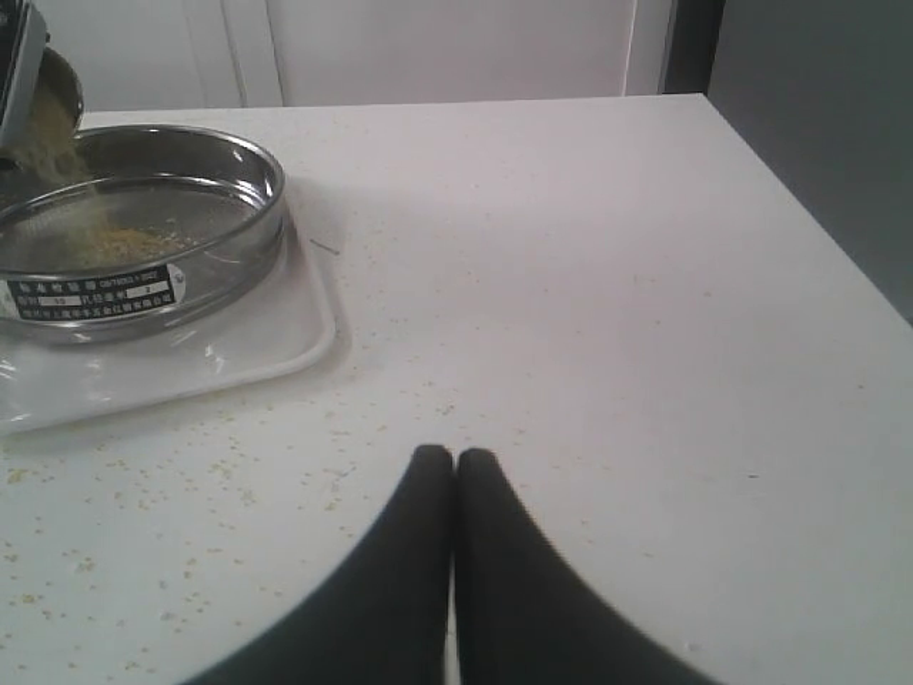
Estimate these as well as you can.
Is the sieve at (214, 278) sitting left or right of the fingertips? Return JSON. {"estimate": "left"}
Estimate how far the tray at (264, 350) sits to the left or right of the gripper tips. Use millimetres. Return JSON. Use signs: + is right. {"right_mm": -102}
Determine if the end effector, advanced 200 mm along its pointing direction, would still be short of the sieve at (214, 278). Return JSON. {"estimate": true}
